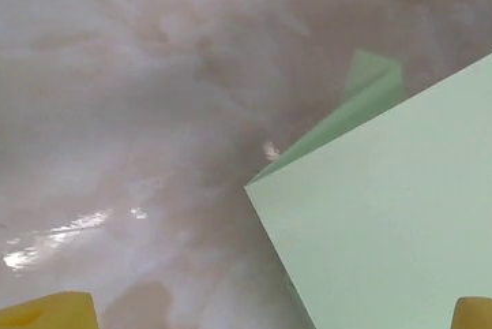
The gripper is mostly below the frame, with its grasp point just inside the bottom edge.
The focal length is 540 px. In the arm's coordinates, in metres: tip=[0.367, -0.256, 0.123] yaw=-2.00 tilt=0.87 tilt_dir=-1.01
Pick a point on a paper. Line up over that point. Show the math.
Paper: at (398, 212)
Where the gripper would land: (102, 289)
Error right in the image ≈ 0.067 m
Error up in the image ≈ 0.024 m
Image right, in the arm's axes = (cos(yaw), sin(yaw)) = (cos(-2.00), sin(-2.00)) = (-0.416, -0.909)
Image up, in the arm's axes = (-sin(yaw), cos(yaw)) = (0.909, -0.416)
Move = error right × image right + error up × image up = 0.067 × (-0.416, -0.909) + 0.024 × (0.909, -0.416) = (-0.006, -0.071) m
New position = tip + move = (0.367, -0.256) + (-0.006, -0.071) = (0.361, -0.327) m
Length of the move = √((-0.006)² + (-0.071)²) = 0.071 m
Lined up before moving (within 0.02 m)? 0.071 ≥ 0.02, so no
